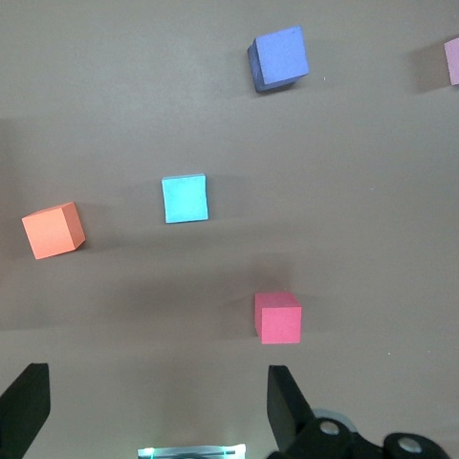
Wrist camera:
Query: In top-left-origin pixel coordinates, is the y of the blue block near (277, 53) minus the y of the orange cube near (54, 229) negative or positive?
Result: negative
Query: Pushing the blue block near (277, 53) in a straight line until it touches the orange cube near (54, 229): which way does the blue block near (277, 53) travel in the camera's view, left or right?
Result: left
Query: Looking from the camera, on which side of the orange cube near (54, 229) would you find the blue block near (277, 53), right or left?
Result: right
